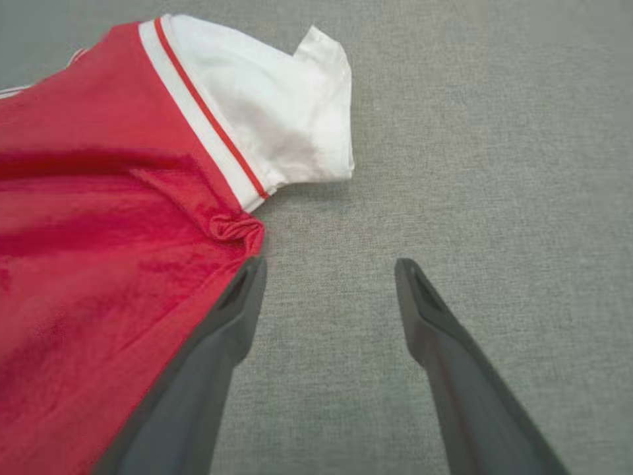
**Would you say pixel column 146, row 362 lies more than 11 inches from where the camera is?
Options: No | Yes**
No

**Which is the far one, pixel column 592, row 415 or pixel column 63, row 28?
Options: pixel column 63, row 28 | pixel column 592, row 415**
pixel column 63, row 28

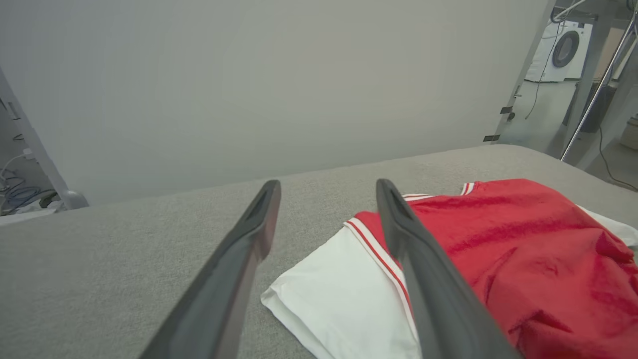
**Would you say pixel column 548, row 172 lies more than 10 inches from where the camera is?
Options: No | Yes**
Yes

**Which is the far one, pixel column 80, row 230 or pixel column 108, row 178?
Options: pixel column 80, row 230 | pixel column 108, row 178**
pixel column 108, row 178

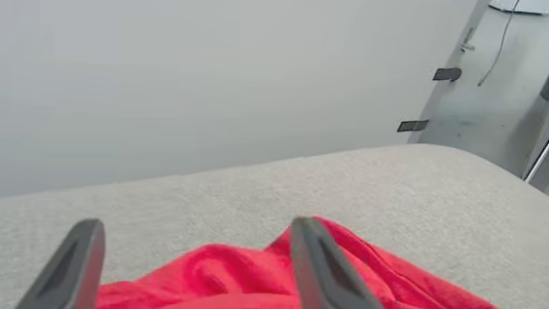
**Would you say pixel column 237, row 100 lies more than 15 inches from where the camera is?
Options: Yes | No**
Yes

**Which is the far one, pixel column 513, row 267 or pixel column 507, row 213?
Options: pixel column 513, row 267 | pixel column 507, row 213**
pixel column 507, row 213

